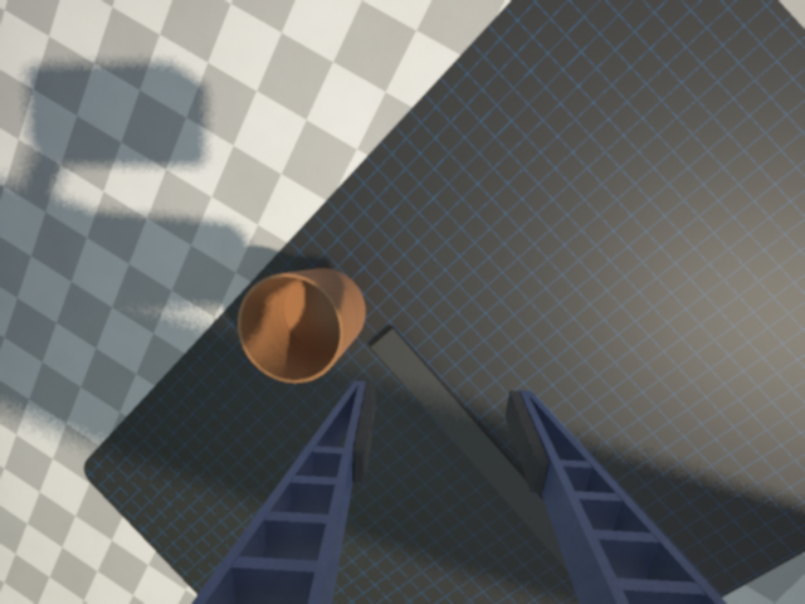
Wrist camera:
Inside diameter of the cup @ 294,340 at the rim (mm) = 44
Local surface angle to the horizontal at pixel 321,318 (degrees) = 0
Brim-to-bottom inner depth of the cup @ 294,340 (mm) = 38
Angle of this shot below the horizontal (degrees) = 76
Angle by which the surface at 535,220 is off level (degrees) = 0
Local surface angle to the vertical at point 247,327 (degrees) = 4
